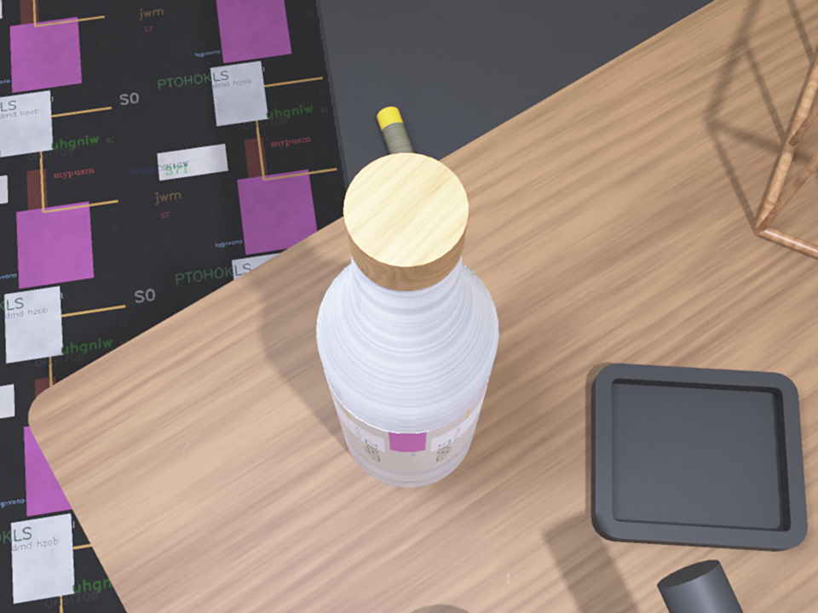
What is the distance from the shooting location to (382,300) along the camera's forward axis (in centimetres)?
26.3

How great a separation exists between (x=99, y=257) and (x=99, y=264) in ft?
0.04

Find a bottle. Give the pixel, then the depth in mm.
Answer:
[407,324], 276 mm

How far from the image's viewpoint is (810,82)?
1.675ft

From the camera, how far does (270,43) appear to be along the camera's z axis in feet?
5.34

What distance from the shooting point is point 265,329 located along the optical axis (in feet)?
1.55

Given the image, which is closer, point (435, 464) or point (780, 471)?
point (435, 464)

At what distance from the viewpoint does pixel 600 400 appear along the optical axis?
0.45 metres

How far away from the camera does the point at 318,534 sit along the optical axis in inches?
17.40

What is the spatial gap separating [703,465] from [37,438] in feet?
0.99

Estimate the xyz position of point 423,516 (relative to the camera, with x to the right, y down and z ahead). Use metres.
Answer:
(0.007, 0.093, 0.445)

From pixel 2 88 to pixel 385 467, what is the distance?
141.6cm

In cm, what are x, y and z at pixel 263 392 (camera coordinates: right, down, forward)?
(-6.7, 4.0, 46.4)

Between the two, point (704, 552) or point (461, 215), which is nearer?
point (461, 215)

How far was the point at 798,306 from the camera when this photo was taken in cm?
47.7

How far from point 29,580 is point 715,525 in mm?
1148

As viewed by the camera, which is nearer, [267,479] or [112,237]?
[267,479]

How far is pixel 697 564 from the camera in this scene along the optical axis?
1.089 ft
